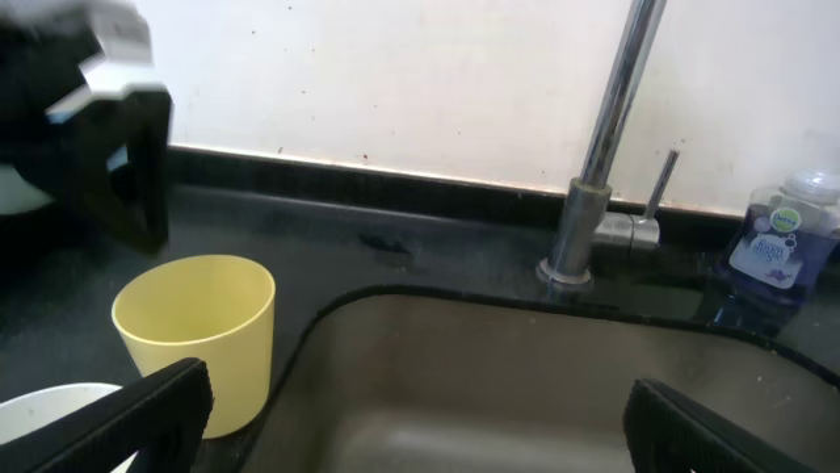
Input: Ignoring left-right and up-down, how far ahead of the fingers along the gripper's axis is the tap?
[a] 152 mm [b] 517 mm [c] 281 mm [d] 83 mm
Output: c
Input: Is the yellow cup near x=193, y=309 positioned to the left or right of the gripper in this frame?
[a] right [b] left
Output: b
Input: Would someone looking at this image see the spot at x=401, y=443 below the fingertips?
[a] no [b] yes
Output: b
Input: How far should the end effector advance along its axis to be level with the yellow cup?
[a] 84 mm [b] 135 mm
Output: b
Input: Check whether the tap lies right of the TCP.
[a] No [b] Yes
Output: b
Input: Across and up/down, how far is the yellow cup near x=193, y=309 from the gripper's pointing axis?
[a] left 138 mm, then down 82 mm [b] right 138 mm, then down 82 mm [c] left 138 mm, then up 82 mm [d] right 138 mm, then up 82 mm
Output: a
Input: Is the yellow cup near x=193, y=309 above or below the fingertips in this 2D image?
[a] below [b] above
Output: b
